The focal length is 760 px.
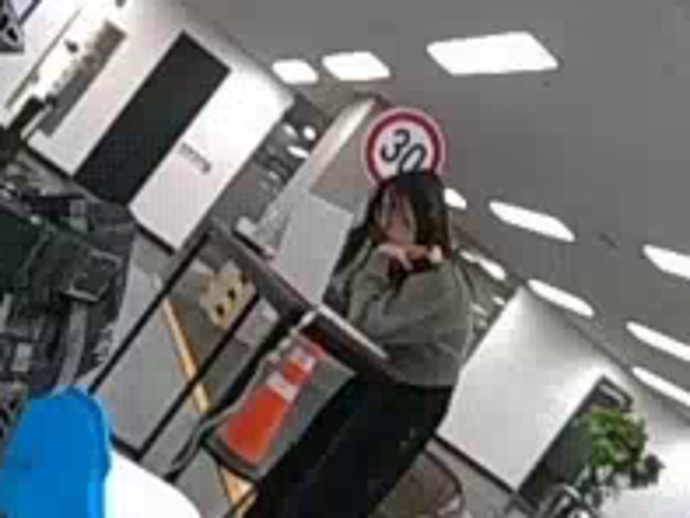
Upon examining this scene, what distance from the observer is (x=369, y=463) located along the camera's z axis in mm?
1943

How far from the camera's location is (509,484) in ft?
24.35

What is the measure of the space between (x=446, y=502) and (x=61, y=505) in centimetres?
231.3

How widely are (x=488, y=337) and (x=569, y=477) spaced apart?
1475 millimetres

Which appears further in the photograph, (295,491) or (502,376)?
(502,376)

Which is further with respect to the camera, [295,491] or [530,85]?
[530,85]

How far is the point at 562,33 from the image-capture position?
3766mm

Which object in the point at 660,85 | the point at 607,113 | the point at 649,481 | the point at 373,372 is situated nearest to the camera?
the point at 373,372

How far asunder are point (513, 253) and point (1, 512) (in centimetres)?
709.7

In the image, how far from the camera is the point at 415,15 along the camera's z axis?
4.57 metres

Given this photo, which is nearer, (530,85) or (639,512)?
(530,85)

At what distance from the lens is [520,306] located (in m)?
7.66

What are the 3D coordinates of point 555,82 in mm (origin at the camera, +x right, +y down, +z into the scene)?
(1138, -972, 4211)

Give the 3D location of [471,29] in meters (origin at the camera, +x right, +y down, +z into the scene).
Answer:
(0.706, -1.305, 4.314)

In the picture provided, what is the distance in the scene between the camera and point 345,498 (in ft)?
6.38

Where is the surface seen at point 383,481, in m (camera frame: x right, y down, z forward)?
(0.092, 0.561, 1.973)

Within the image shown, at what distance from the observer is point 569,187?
5366mm

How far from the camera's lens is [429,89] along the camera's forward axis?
5398 millimetres

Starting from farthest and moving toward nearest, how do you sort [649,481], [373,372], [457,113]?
1. [649,481]
2. [457,113]
3. [373,372]

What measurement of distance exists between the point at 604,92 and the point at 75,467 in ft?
12.75

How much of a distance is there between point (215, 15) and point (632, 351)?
5090mm

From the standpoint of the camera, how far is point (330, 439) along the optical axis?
2.05m

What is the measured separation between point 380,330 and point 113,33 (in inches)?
238.97
